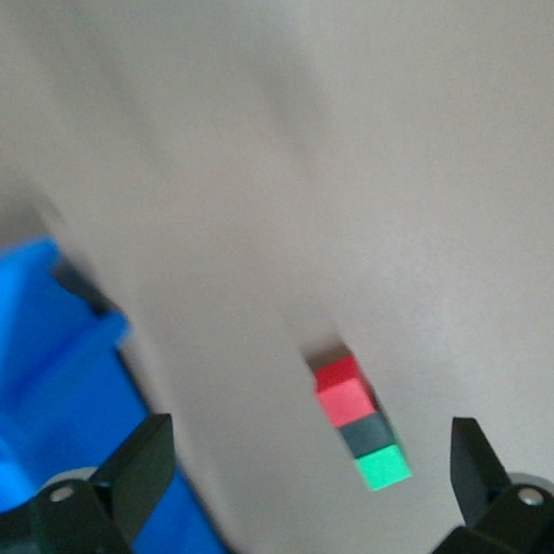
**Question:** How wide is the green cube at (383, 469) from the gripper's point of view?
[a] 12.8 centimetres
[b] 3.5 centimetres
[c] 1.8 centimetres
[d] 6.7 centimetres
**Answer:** [b]

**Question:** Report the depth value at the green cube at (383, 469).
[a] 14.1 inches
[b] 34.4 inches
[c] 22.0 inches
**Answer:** [a]

